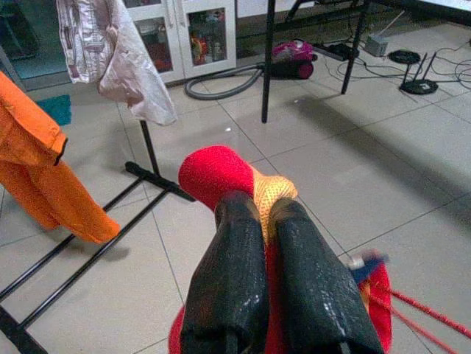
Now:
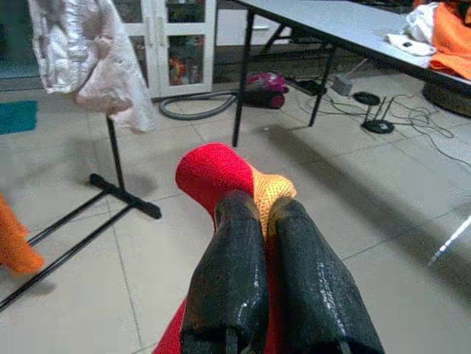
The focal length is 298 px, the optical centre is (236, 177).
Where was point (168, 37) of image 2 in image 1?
[188, 14]
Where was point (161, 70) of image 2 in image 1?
[183, 50]
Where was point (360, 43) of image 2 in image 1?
out of view
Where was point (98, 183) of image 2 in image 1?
[134, 170]
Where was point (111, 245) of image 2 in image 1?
[152, 229]
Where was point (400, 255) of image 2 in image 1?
[449, 224]
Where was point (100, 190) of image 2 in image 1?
[136, 177]
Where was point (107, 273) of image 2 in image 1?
[151, 255]
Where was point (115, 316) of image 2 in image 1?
[161, 295]
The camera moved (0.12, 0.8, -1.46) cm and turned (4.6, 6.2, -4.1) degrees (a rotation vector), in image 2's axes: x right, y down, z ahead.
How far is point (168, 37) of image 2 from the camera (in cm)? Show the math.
Same point in image 1: (188, 14)
Lens distortion: small
Without the rotation = (188, 14) rotated by (-4.6, -6.2, 4.1) degrees = (168, 37)
Shift in x = 168 - 168 = 0 px, too small to triangulate
Depth by eye ~ 148.2 cm
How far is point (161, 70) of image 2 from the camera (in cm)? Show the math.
Same point in image 1: (183, 50)
Lens distortion: small
Without the rotation = (183, 50) rotated by (-4.6, -6.2, 4.1) degrees = (160, 70)
Shift in x = 160 - 161 = -1 px, too small to triangulate
Depth by eye ~ 156.0 cm
